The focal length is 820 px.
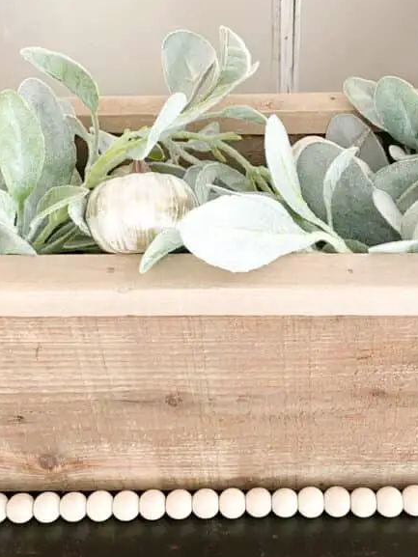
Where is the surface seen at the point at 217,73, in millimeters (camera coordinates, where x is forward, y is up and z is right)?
(420, 107, 4)

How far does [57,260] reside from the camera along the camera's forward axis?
14.3 inches

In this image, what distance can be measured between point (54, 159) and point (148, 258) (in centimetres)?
11

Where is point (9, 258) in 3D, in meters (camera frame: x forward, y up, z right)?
(0.37, 0.01, -0.09)

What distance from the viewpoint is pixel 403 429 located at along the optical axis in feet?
1.29

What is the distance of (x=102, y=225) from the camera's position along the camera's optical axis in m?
0.37

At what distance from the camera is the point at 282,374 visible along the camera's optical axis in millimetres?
374

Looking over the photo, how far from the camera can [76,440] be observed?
408mm

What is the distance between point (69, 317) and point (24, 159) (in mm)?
83

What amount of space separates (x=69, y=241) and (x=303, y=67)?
1.08 feet

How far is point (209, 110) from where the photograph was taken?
477 millimetres

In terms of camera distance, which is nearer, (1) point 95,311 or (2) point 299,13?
(1) point 95,311

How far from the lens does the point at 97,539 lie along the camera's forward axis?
426 mm

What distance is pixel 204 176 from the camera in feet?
1.34

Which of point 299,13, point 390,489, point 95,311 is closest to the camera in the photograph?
point 95,311

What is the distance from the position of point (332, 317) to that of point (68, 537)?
0.18 metres

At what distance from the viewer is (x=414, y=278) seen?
340 millimetres

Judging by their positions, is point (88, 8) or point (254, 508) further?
point (88, 8)

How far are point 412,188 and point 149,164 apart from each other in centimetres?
13

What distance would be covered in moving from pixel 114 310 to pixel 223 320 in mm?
46

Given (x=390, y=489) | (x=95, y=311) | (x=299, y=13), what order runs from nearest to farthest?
(x=95, y=311)
(x=390, y=489)
(x=299, y=13)

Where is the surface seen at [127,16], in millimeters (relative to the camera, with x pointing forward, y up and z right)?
(634, 206, -64)

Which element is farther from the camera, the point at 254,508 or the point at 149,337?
the point at 254,508
